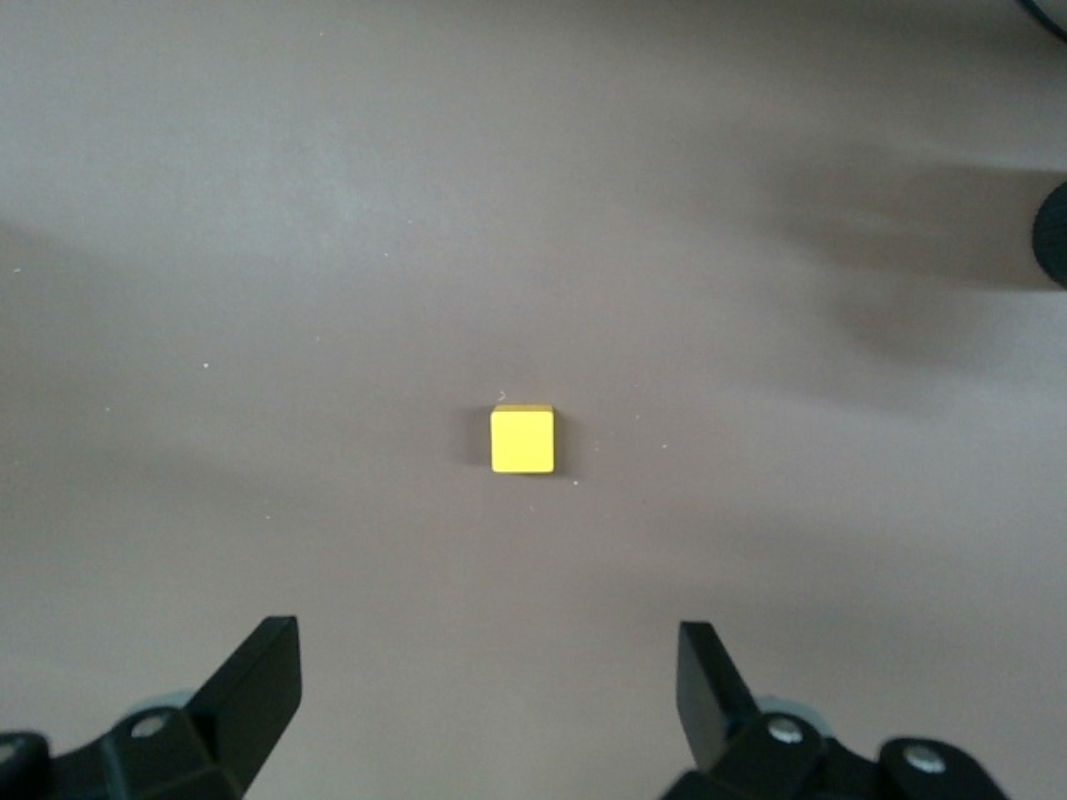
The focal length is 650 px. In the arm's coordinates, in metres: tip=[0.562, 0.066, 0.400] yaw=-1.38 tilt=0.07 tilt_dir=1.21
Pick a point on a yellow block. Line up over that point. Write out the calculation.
Yellow block: at (520, 440)
Going straight down, the gripper lands at: (545, 441)
Offset right in the picture ≈ -0.019 m
Offset up in the picture ≈ 0.001 m
Picture right, in the arm's axes = (cos(yaw), sin(yaw)) = (cos(-1.38), sin(-1.38)) = (0.190, -0.982)
Picture up, in the arm's axes = (-sin(yaw), cos(yaw)) = (0.982, 0.190)
Move = offset right * picture right + offset up * picture up = -0.019 * (0.190, -0.982) + 0.001 * (0.982, 0.190) = (-0.003, 0.019) m
New position = tip + move = (0.562, 0.066) + (-0.003, 0.019) = (0.559, 0.085) m
Distance to move = sqrt((-0.003)^2 + 0.019^2) = 0.019 m
Lined up before the move (within 0.02 m)? 0.019 < 0.02, so yes
